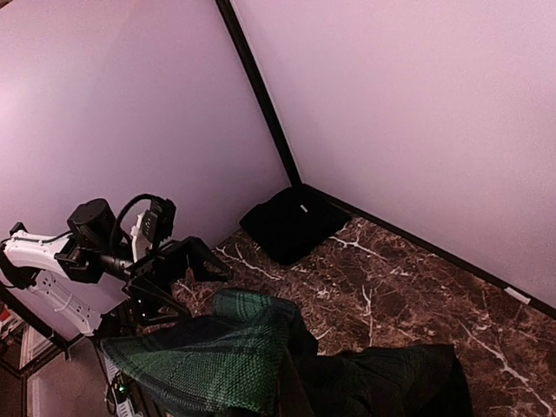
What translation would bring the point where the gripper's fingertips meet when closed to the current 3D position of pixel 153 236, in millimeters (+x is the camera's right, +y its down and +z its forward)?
(-142, -18, 247)

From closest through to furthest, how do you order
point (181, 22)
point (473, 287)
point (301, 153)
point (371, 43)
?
point (371, 43)
point (473, 287)
point (181, 22)
point (301, 153)

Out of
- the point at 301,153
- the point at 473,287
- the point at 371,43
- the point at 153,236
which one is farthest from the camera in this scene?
the point at 301,153

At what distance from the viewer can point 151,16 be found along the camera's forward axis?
25.02 inches

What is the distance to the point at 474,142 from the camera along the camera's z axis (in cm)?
41.6

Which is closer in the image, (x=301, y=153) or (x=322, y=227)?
(x=322, y=227)

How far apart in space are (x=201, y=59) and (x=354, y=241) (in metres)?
0.657

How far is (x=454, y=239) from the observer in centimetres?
57.9

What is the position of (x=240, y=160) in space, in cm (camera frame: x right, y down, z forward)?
(-9.7, -15.7, 94.9)

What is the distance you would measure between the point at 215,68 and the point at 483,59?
69.7 centimetres

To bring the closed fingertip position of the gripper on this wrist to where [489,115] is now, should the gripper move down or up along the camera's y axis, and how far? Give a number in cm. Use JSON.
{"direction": "up", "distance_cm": 19.9}

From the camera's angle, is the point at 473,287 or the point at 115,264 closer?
the point at 115,264

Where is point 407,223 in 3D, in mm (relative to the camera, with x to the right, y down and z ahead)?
(348, 37, 699)

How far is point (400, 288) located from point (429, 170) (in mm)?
258

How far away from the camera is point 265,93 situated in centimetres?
88.0

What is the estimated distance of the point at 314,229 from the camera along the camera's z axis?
0.818 meters

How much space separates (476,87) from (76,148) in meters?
0.877

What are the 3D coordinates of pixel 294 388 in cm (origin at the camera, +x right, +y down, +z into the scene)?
(0.6, 4.7, 6.7)

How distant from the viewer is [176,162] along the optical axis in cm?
83.2

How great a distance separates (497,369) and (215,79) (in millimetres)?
976

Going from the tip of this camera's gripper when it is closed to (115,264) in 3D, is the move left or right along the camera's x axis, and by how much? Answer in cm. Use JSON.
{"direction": "left", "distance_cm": 21.8}

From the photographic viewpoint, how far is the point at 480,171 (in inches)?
17.20

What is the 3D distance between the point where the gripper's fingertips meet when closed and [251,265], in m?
0.731

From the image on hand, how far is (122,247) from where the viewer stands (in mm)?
383

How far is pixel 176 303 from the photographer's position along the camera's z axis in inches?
12.27

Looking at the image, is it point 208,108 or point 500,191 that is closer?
point 500,191

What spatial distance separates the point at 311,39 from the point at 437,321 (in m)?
0.653
